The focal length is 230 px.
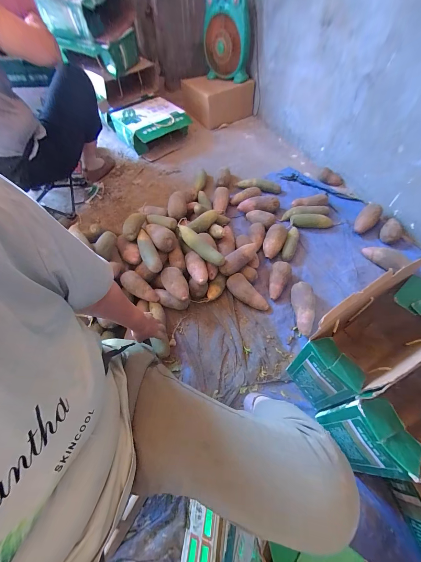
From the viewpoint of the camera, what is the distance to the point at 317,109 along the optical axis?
107.2 cm

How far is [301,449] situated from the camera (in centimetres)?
26.3

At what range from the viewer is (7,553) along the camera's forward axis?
0.596 feet

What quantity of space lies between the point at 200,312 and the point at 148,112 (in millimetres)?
1067

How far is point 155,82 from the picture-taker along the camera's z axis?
1.214 m

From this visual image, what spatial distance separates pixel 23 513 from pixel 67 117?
4.000 feet

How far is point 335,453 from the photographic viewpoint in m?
0.265

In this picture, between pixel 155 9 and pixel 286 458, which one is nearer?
pixel 286 458

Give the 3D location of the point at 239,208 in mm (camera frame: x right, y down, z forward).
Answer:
(130, -322, 1056)

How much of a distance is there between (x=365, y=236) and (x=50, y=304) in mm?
1098

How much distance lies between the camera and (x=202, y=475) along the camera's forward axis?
0.267 metres

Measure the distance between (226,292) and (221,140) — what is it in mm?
1035

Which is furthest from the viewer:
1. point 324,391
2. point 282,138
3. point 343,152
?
point 282,138

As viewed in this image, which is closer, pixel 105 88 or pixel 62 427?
pixel 62 427

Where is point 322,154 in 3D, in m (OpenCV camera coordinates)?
(0.550, -0.616, 1.158)

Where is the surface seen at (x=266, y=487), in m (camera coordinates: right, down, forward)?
(0.059, 0.217, 0.241)

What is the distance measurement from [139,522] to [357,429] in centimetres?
55.3

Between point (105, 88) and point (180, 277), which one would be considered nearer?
point (180, 277)

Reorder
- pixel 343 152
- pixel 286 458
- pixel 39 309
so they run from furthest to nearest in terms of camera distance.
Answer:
1. pixel 343 152
2. pixel 286 458
3. pixel 39 309

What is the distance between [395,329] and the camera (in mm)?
704

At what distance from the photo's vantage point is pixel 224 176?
1.120 m

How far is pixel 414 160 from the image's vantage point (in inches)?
33.72

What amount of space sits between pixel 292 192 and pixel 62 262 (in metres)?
1.224
